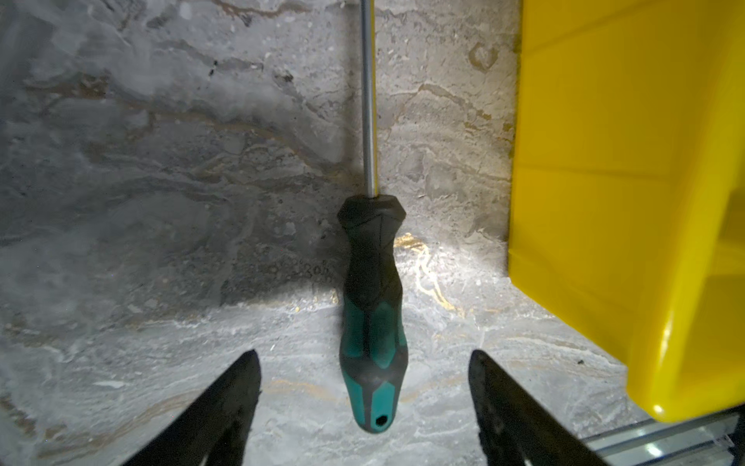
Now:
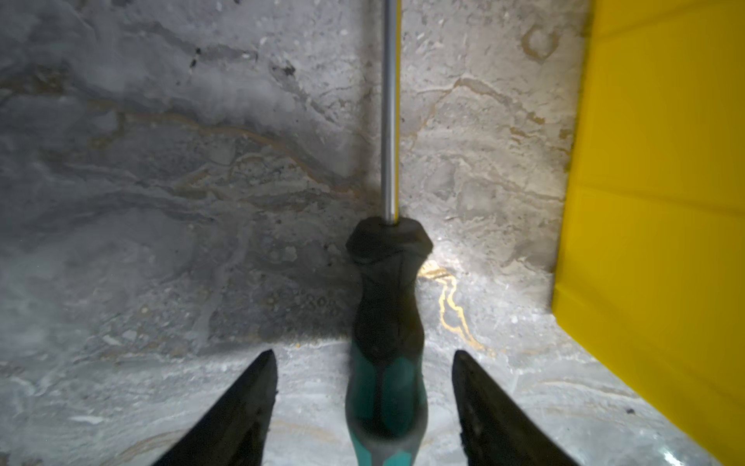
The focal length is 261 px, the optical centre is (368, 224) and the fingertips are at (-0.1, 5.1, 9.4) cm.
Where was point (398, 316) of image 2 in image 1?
[380, 269]
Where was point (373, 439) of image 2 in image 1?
[363, 374]
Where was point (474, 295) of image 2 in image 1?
[444, 262]
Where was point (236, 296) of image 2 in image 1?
[245, 266]
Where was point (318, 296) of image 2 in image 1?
[314, 265]
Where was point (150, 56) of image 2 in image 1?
[176, 67]
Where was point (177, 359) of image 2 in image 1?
[192, 324]
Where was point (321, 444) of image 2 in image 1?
[318, 401]
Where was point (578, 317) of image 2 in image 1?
[526, 274]
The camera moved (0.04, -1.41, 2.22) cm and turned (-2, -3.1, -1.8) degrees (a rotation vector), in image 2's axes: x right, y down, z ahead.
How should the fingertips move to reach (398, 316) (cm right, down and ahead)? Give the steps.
In image 1: (380, 269)
Lens distortion: small
Corrected for the turn = (380, 269) rotated by (2, 3.1, 1.8) degrees = (393, 260)
Shift in y = 260 - 316 = -56 px
Pixels from centre = 260 - 224 = 36 px
Depth = (focal length · move down - pixels from centre · move ahead) / shift = (261 · (-1.41) - 36 · 2.22) / (-56) = (-368.01 - 79.92) / (-56) = -447.93 / (-56) = 8.0 cm
Right of the camera ≈ 0.9 cm
Down from the camera ≈ 2.6 cm
From the fingertips = (right, down, depth) - fingertips = (0.9, 2.6, 8.0) - (-0.1, 5.1, 9.4) = (1.0, -2.5, -1.4) cm
If I closed now, would that point be between the fingertips? no
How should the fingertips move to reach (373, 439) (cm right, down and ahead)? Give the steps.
In image 1: (363, 374)
Lens distortion: small
Corrected for the turn = (363, 374) rotated by (2, 3.1, 1.8) degrees = (373, 362)
Shift in y = 362 - 439 = -77 px
Pixels from centre = 362 - 224 = 138 px
Depth = (focal length · move down - pixels from centre · move ahead) / shift = (261 · (-1.41) - 138 · 2.22) / (-77) = (-368.01 - 306.36) / (-77) = -674.37 / (-77) = 8.8 cm
Right of the camera ≈ 0.2 cm
Down from the camera ≈ 6.8 cm
From the fingertips = (right, down, depth) - fingertips = (0.2, 6.8, 8.8) - (-0.1, 5.1, 9.4) = (0.3, 1.7, -0.6) cm
If I closed now, would that point be between the fingertips? maybe
